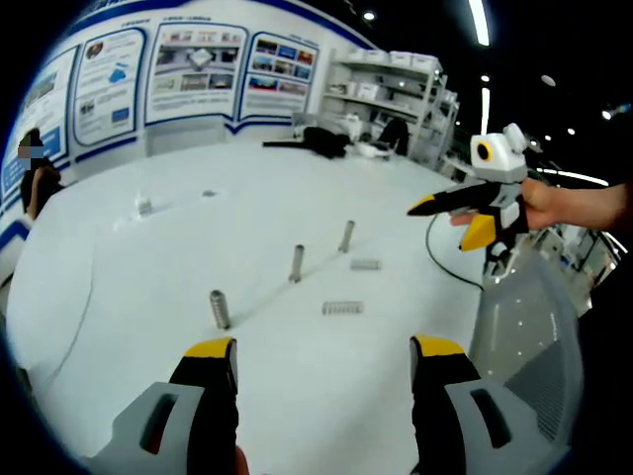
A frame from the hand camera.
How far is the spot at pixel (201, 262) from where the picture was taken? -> ~27.5 centimetres.
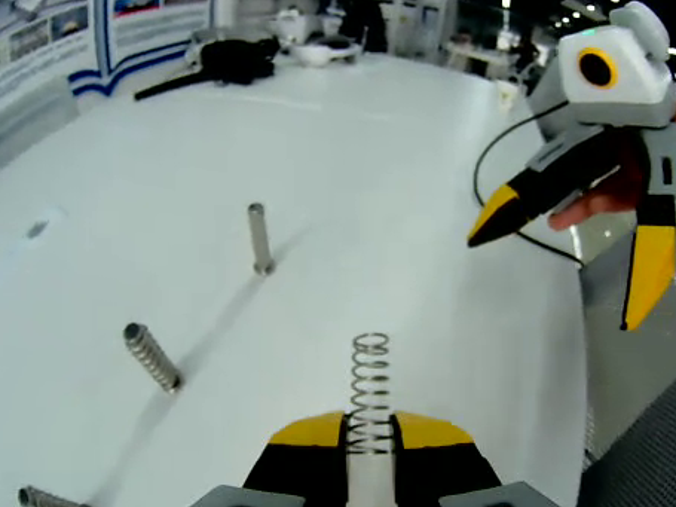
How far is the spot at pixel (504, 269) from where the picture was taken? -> ~26.1 centimetres.
